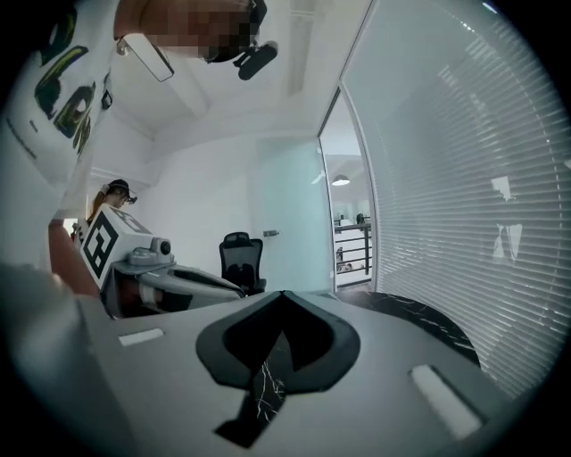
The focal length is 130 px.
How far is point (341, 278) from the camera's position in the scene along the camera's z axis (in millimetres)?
2093

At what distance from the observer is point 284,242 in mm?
1759

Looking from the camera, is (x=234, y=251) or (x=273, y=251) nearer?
(x=234, y=251)

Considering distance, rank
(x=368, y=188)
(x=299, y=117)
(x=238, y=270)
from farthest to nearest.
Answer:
(x=299, y=117) > (x=238, y=270) > (x=368, y=188)

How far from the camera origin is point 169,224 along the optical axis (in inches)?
67.84

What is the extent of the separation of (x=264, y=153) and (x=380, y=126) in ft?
4.897

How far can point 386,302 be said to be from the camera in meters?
0.499

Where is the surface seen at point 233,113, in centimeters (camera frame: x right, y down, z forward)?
(-79.3, -174.9, 166.7)

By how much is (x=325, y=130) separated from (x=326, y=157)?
445 millimetres

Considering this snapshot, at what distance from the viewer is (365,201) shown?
2.667 m

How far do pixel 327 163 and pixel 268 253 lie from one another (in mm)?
1734

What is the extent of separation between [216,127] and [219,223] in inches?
61.55

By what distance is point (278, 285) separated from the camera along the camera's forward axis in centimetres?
175.7

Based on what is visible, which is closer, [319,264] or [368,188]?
[368,188]

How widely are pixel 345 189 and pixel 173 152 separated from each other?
334.1 cm

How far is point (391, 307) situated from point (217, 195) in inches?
81.68

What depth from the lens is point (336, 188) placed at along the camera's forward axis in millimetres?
2603

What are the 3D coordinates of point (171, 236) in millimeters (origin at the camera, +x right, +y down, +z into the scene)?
(-1739, 163, 1723)

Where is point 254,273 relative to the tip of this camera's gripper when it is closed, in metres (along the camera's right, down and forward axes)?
(-0.312, 0.469, 1.288)

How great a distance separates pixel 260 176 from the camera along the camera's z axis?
175.3 centimetres

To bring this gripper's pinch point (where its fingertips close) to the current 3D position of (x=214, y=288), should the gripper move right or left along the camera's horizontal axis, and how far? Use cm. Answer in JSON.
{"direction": "left", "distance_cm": 6.0}

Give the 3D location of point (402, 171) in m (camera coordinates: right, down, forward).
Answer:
(0.628, -0.285, 0.545)

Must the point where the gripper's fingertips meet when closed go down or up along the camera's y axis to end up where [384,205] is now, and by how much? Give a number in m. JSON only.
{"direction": "up", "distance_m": 0.180}

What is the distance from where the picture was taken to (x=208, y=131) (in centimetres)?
174.0

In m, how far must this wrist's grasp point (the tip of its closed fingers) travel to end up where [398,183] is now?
0.851

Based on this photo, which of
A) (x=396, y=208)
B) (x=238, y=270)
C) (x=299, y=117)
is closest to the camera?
(x=396, y=208)
